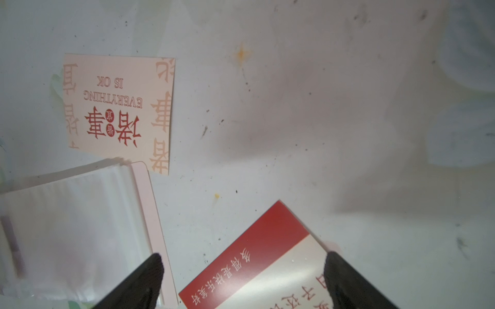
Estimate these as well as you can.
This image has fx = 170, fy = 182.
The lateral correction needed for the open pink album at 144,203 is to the left.
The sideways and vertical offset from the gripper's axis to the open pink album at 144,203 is 0.103 meters left and 0.029 meters down.
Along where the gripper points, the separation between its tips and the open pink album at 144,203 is 0.079 meters.
